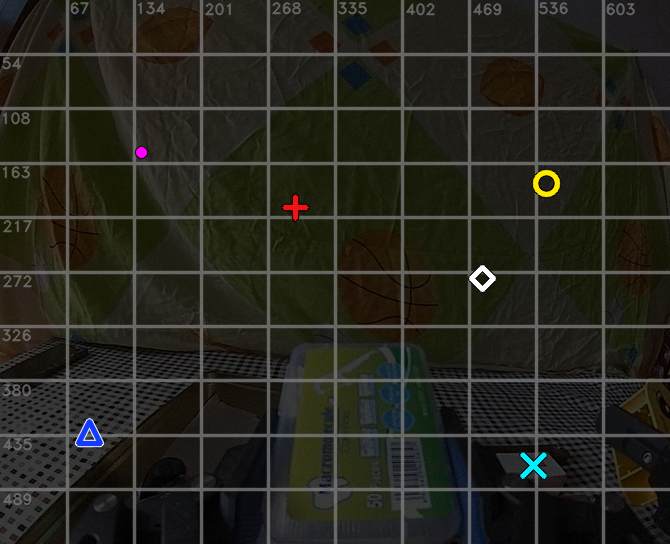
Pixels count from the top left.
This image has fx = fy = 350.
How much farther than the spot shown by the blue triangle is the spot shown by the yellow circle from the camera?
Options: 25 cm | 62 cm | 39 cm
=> 25 cm
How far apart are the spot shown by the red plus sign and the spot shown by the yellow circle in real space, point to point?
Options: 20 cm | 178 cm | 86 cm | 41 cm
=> 41 cm
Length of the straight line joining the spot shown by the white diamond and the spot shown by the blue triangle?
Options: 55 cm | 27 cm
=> 55 cm
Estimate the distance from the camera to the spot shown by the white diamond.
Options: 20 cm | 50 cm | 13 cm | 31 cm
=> 50 cm
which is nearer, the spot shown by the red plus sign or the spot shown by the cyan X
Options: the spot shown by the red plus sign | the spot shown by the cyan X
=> the spot shown by the cyan X
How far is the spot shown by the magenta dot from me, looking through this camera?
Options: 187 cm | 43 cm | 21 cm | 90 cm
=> 43 cm
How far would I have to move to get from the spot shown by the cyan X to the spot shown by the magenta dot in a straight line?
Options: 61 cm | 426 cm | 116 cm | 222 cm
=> 61 cm
